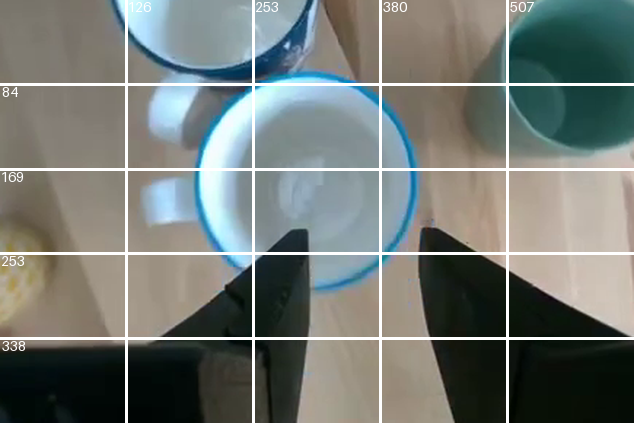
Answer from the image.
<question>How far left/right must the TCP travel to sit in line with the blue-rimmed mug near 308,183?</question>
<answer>left by 17 mm</answer>
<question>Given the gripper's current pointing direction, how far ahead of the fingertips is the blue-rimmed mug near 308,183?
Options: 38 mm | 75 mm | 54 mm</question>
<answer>75 mm</answer>
